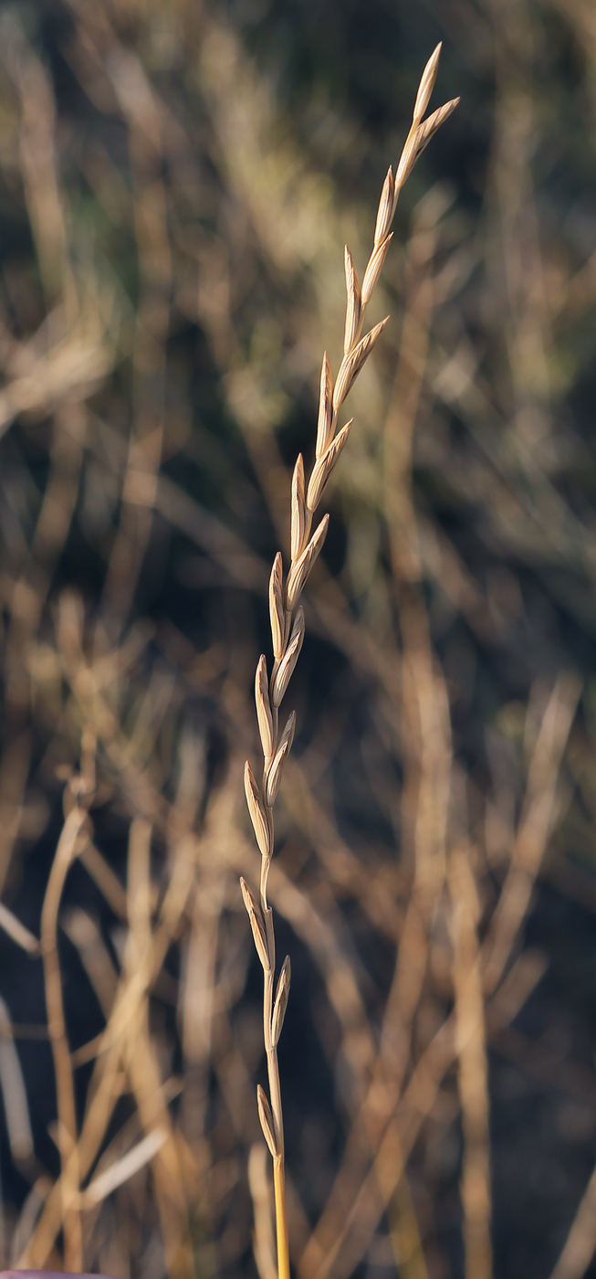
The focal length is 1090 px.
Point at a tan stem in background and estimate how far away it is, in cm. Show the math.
Position in the image: (60, 1036)
Opposite edges: (67, 1266), (72, 809)
Apparent size = sqrt((72 - 67)**2 + (1266 - 809)**2) = 457 px
Real size ~ 7.3 cm
Distance = focal length * real size / apparent size = 1090 * 7.3 / 457 = 17.4 cm
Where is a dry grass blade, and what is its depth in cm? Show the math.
Position in the image: (124, 1168)
Opposite edges: (82, 1204), (166, 1132)
Apparent size = sqrt((166 - 82)**2 + (1204 - 1132)**2) = 111 px
Real size ~ 1.9 cm
Distance = focal length * real size / apparent size = 1090 * 1.9 / 111 = 18.7 cm
